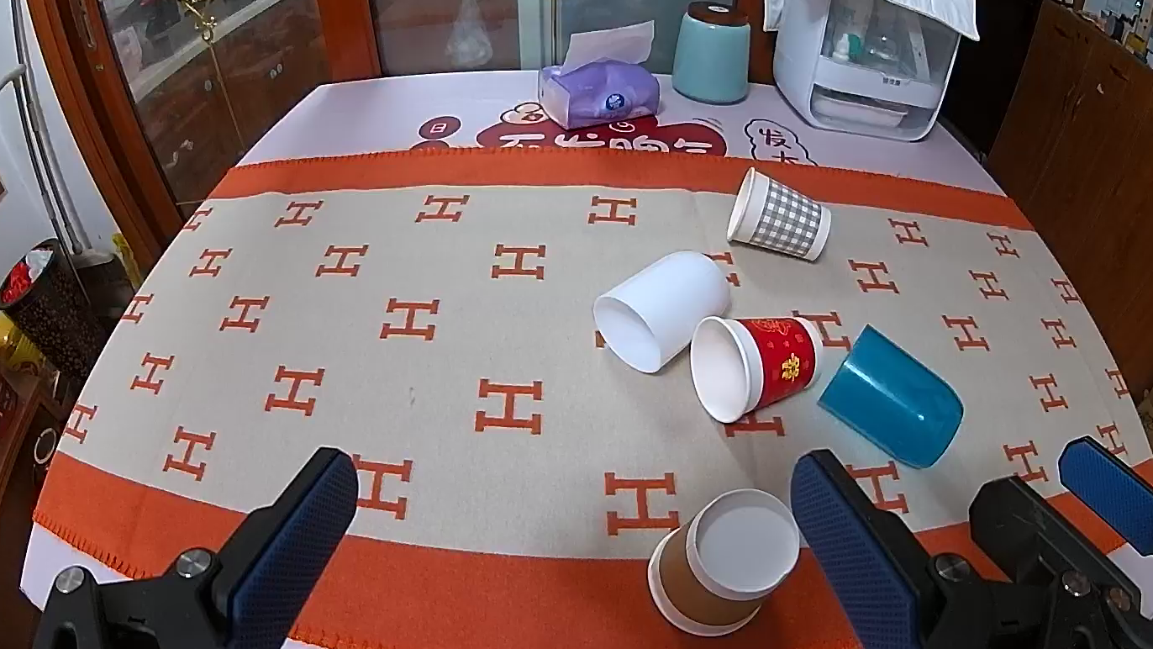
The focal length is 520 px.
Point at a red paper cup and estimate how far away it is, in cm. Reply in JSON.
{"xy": [750, 366], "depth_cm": 30.1}
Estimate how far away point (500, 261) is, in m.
0.456
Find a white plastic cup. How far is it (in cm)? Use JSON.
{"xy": [647, 319], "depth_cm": 33.8}
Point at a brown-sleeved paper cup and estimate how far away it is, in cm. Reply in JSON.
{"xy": [713, 570], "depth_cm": 20.5}
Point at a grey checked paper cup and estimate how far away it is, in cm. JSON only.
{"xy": [773, 218], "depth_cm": 42.4}
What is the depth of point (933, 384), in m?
0.293
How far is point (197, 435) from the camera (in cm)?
32.5
